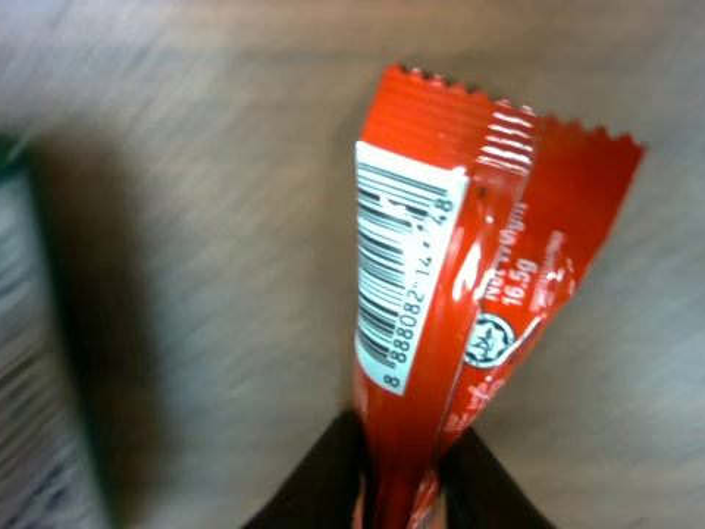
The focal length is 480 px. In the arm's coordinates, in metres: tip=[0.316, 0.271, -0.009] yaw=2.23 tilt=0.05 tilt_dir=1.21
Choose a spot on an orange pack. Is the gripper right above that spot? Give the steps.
Orange pack: at (491, 185)
Where the gripper would land: (400, 437)
Offset right in the picture ≈ 0.012 m
Offset up in the picture ≈ 0.054 m
Picture right, in the arm's axes = (cos(yaw), sin(yaw)) = (cos(2.23), sin(2.23)) = (-0.612, 0.790)
Picture up, in the arm's axes = (-sin(yaw), cos(yaw)) = (-0.790, -0.612)
Move = offset right * picture right + offset up * picture up = 0.012 * (-0.612, 0.790) + 0.054 * (-0.790, -0.612) = (-0.050, -0.024) m
New position = tip + move = (0.316, 0.271) + (-0.050, -0.024) = (0.266, 0.247) m
Length of the move = sqrt((-0.050)^2 + (-0.024)^2) = 0.055 m
Lined up (within 0.02 m)? 0.055 >= 0.02, so no
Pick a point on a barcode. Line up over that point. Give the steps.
Barcode: at (410, 193)
Where the gripper would land: (400, 437)
Offset right in the picture ≈ 0.001 m
Offset up in the picture ≈ 0.054 m
Picture right, in the arm's axes = (cos(yaw), sin(yaw)) = (cos(2.23), sin(2.23)) = (-0.612, 0.790)
Picture up, in the arm's axes = (-sin(yaw), cos(yaw)) = (-0.790, -0.612)
Move = offset right * picture right + offset up * picture up = 0.001 * (-0.612, 0.790) + 0.054 * (-0.790, -0.612) = (-0.043, -0.032) m
New position = tip + move = (0.316, 0.271) + (-0.043, -0.032) = (0.273, 0.239) m
Length of the move = sqrt((-0.043)^2 + (-0.032)^2) = 0.054 m
Lined up already (within 0.02 m)? 0.054 >= 0.02, so no
